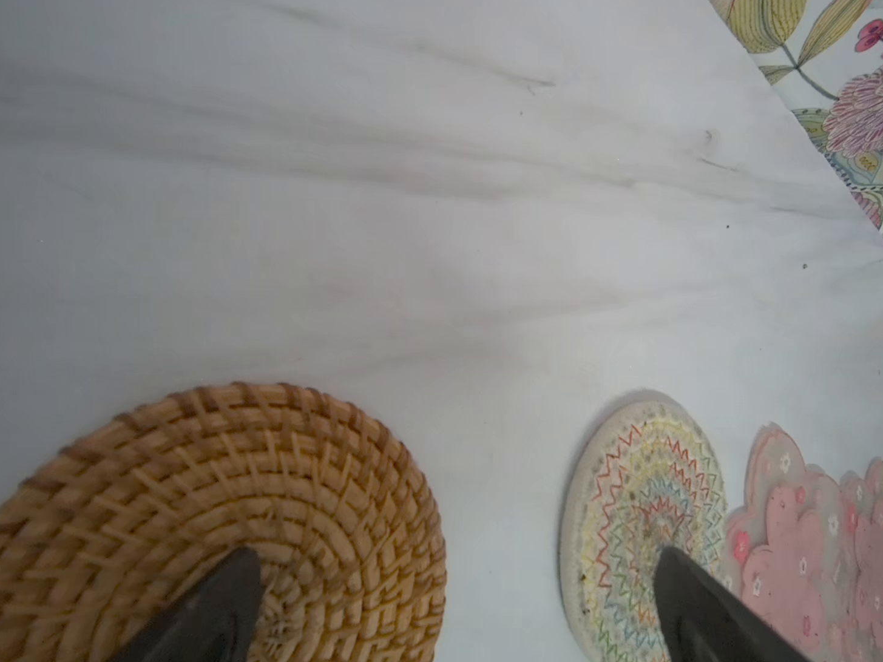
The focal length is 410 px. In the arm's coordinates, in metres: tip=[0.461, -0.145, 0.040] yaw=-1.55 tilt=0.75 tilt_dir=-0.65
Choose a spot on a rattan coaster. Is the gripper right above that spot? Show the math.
Rattan coaster: at (267, 468)
Going straight down, the gripper lands at: (403, 538)
Error right in the picture ≈ -0.038 m
Error up in the picture ≈ 0.022 m
Picture right, in the arm's axes = (cos(yaw), sin(yaw)) = (cos(-1.55), sin(-1.55)) = (0.021, -1.000)
Picture up, in the arm's axes = (-sin(yaw), cos(yaw)) = (1.000, 0.021)
Move = error right × picture right + error up × picture up = -0.038 × (0.021, -1.000) + 0.022 × (1.000, 0.021) = (0.021, 0.038) m
Target = tip + move = (0.461, -0.145) + (0.021, 0.038) = (0.482, -0.107) m
Length of the move = √(0.021² + 0.038²) = 0.043 m
Lined up (within 0.02 m)? 0.043 ≥ 0.02, so no
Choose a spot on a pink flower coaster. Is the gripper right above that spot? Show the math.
Pink flower coaster: at (882, 600)
Going straight down, the gripper lands at: (403, 538)
Error right in the picture ≈ 0.390 m
Error up in the picture ≈ -0.111 m
Picture right, in the arm's axes = (cos(yaw), sin(yaw)) = (cos(-1.55), sin(-1.55)) = (0.021, -1.000)
Picture up, in the arm's axes = (-sin(yaw), cos(yaw)) = (1.000, 0.021)
Move = error right × picture right + error up × picture up = 0.390 × (0.021, -1.000) + (-0.111) × (1.000, 0.021) = (-0.103, -0.392) m
Target = tip + move = (0.461, -0.145) + (-0.103, -0.392) = (0.358, -0.537) m
Length of the move = √((-0.103)² + (-0.392)²) = 0.405 m
Lined up (within 0.02 m)? 0.405 ≥ 0.02, so no
